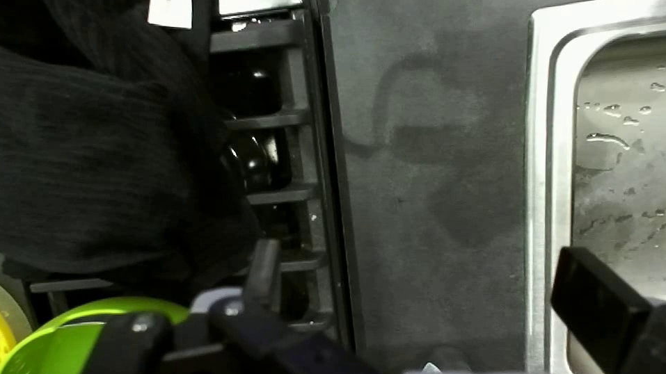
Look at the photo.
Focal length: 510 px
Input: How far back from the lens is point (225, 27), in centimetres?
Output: Approximately 39.5cm
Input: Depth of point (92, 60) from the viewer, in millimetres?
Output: Approximately 352mm
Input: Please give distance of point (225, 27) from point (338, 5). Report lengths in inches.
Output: Approximately 4.7in
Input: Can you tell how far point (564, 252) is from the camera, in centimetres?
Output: Approximately 15.8cm
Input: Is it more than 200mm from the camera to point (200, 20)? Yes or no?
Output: Yes
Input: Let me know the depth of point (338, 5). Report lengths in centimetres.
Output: Approximately 46.7cm
